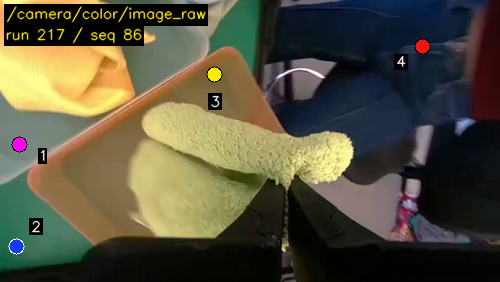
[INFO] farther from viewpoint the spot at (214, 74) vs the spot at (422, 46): the spot at (422, 46)
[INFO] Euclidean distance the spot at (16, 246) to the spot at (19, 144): 5 inches
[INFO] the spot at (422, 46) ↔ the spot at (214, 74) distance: 16 inches
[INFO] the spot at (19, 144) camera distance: 11 inches
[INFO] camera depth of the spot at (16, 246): 11 inches
